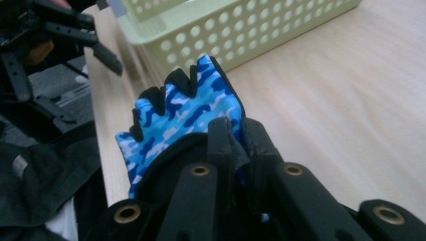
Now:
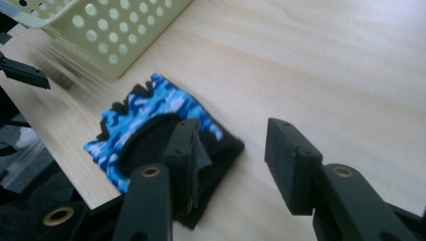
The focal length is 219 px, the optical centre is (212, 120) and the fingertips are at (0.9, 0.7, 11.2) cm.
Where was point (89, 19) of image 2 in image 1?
[176, 45]
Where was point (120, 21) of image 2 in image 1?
[201, 51]
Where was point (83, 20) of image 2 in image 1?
[170, 45]
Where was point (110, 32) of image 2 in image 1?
[188, 58]
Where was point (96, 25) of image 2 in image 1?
[180, 51]
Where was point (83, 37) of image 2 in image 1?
[164, 58]
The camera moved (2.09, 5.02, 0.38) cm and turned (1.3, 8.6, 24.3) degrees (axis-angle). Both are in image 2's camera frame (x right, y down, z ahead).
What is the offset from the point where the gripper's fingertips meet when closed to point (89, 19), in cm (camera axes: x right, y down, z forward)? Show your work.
Same point in image 1: (176, 45)
Lens distortion: small
Corrected for the turn = (176, 45) rotated by (-1.3, -8.6, -24.3) degrees = (114, 76)
Parallax in y = 76 − 19 = 57 px
Pixels from centre = 76 − 120 = -44 px
Depth = (focal length × move down − pixels from centre × move ahead) ÷ parallax = (219 × 5.02 − (-44) × 0.38) ÷ 57 = (1099.38 − (-16.72)) ÷ 57 = 1116.1 ÷ 57 = 19.6 cm
Right of the camera = (x − centre x) × depth ÷ focal length = (89 − 212) × 19.6 ÷ 219 = -11.0 cm
Down from the camera = (y − centre y) × depth ÷ focal length = (19 − 120) × 19.6 ÷ 219 = -9.0 cm
From the fingertips = (right, down, depth) − fingertips = (-11.0, -9.0, 19.6) − (0.9, 0.7, 11.2) = (-11.9, -9.7, 8.4) cm
Between the fingers? no
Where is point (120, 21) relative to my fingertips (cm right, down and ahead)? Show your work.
Same point in image 1: (201, 51)
Lens distortion: small
Corrected for the turn = (201, 51) rotated by (-1.3, -8.6, -24.3) degrees = (141, 72)
Parallax in y = 72 − 21 = 51 px
Pixels from centre = 72 − 120 = -48 px
Depth = (focal length × move down − pixels from centre × move ahead) ÷ parallax = (219 × 5.02 − (-48) × 0.38) ÷ 51 = (1099.38 − (-18.24)) ÷ 51 = 1117.62 ÷ 51 = 21.9 cm
Right of the camera ≈ -9.4 cm
Down from the camera ≈ -10.0 cm
From the fingertips = (right, down, depth) − fingertips = (-9.4, -10.0, 21.9) − (0.9, 0.7, 11.2) = (-10.3, -10.7, 10.7) cm
Between the fingers? no
